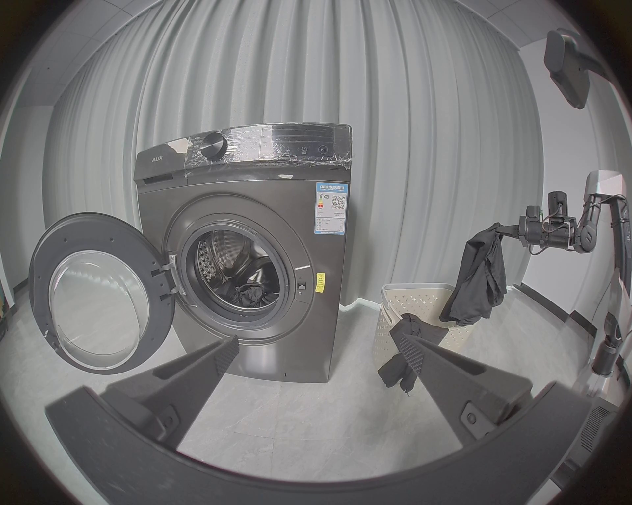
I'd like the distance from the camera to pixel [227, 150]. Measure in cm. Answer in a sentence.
In this image, the depth of pixel [227, 150] is roughly 31.3 centimeters.

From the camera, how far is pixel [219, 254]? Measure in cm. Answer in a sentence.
Relative to the camera, pixel [219, 254] sits at a depth of 70.2 centimeters.

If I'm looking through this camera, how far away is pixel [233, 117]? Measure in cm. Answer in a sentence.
Relative to the camera, pixel [233, 117] sits at a depth of 71.6 centimeters.

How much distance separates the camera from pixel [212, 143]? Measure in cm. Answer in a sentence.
The photo places pixel [212, 143] at a depth of 29.8 centimeters.

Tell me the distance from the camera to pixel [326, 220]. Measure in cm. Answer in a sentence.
The z-distance from the camera to pixel [326, 220] is 37.0 centimeters.

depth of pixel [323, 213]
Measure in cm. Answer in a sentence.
Pixel [323, 213] lies at roughly 36.5 centimeters from the camera.

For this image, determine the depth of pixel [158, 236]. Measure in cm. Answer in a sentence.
The camera's distance to pixel [158, 236] comes out to 38.6 centimeters.

